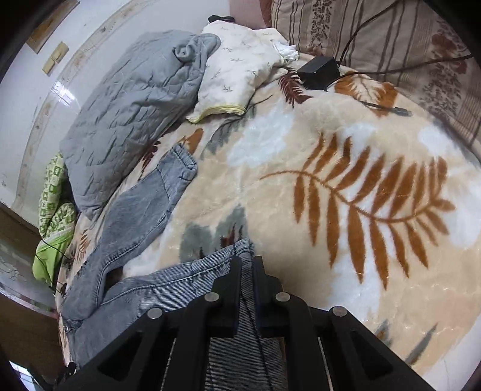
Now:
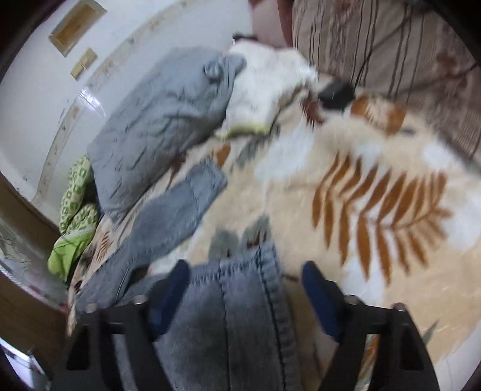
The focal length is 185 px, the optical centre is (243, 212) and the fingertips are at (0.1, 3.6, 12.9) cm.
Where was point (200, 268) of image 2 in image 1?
[172, 269]
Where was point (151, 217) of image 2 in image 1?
[122, 214]
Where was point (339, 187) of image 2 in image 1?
[324, 173]
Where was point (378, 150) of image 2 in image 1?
[370, 130]
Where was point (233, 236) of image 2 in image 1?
[205, 232]
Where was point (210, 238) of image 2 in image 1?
[181, 235]
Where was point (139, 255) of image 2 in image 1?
[111, 256]
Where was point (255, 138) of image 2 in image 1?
[229, 120]
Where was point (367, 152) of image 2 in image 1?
[357, 132]
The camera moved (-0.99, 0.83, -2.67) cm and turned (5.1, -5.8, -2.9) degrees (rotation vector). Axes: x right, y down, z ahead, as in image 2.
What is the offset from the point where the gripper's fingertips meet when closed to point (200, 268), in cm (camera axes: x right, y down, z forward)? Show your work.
Match in image 1: (172, 269)
Lens distortion: too large to triangulate
Depth ≈ 19.6 cm
Right of the camera ≈ -4.8 cm
Down from the camera ≈ 6.2 cm
From the fingertips = (right, down, depth) - fingertips = (-4.8, 6.2, 19.6) - (0.1, 3.6, 12.9) = (-4.9, 2.6, 6.7) cm
Would closing now pinch that exact spot? no
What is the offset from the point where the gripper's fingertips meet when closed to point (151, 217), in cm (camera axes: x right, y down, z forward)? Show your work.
Match in image 1: (122, 214)
Lens distortion: too large to triangulate
Depth ≈ 31.9 cm
Right of the camera ≈ -17.5 cm
Down from the camera ≈ 1.0 cm
From the fingertips = (right, down, depth) - fingertips = (-17.5, 1.0, 31.9) - (0.1, 3.6, 12.9) = (-17.6, -2.6, 19.0) cm
Would closing now pinch that exact spot? no
